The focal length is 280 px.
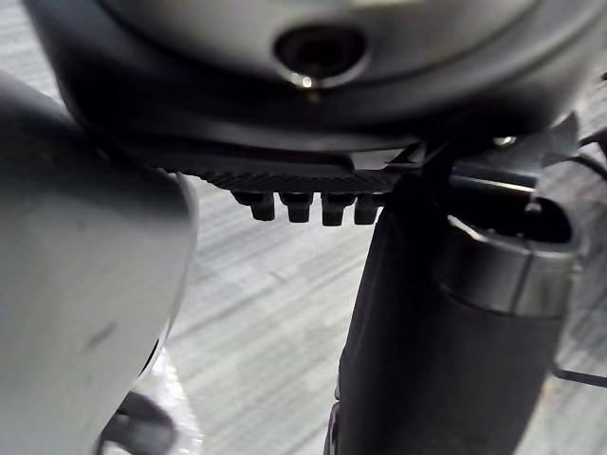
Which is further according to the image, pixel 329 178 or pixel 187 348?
pixel 187 348

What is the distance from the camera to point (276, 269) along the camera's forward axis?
1.933 feet

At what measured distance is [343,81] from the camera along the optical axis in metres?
0.045

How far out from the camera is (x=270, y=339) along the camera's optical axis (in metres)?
0.570

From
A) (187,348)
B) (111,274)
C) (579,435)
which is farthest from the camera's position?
(579,435)

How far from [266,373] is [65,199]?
21.74 inches

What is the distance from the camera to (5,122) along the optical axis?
6.5 centimetres

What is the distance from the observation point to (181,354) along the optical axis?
51.7cm

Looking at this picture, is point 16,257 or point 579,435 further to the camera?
point 579,435

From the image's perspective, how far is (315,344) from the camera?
59.8 cm

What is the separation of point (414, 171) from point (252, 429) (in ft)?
2.045

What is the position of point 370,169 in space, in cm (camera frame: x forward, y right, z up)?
(6.2, 1.2, 1.6)

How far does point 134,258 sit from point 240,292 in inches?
18.52

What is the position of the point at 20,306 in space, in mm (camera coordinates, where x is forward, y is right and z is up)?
(73, -78, -17)

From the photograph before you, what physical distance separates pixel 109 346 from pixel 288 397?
533 mm

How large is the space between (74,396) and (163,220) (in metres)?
0.071

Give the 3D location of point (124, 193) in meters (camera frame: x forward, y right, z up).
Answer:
(0.097, -0.065, 0.017)

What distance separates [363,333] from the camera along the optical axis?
60 millimetres

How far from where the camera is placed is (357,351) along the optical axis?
0.206 feet

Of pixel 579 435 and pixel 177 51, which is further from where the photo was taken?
pixel 579 435

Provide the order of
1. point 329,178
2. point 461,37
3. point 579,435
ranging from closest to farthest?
point 461,37
point 329,178
point 579,435

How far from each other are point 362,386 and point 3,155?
97 millimetres

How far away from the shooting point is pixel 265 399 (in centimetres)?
55.4
